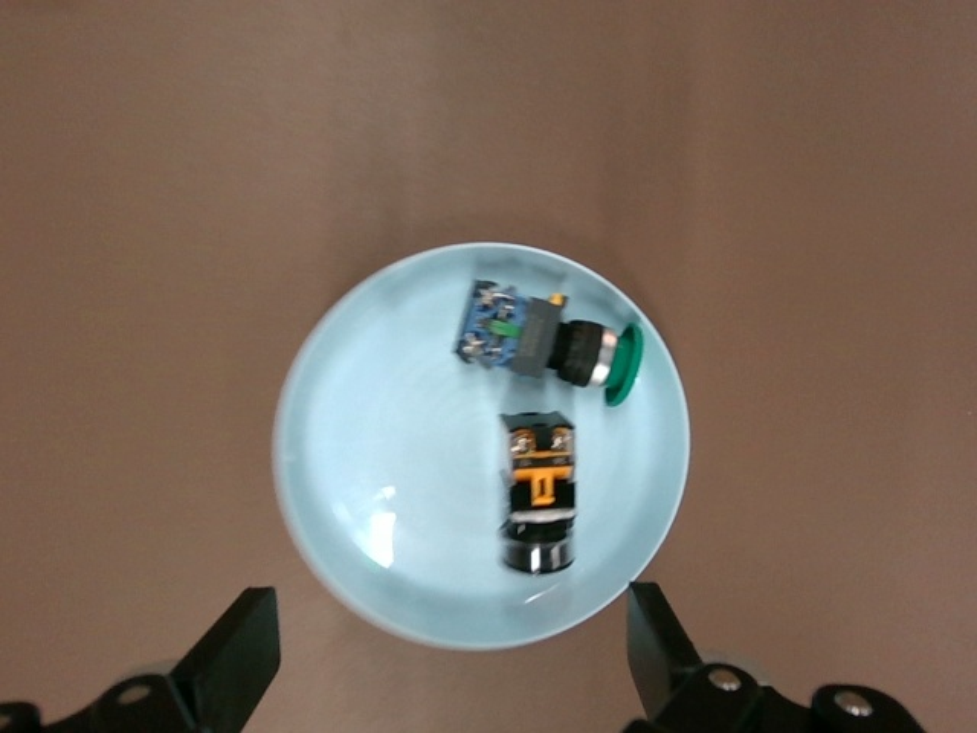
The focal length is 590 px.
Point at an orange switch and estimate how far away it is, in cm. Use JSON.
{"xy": [539, 513], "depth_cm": 25.4}
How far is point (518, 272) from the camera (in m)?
0.26
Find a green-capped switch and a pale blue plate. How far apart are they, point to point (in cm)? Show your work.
Green-capped switch: at (551, 342), depth ≈ 25.2 cm
Pale blue plate: at (351, 504), depth ≈ 27.7 cm
Gap in the image plane ≈ 11.8 cm
Depth gap = 27.7 − 25.2 = 2.5 cm
Straight-line distance = √(gap in the image plane² + depth gap²) = √(11.8² + 2.5²) = 12.1 cm
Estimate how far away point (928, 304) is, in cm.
29.6
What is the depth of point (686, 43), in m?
0.27
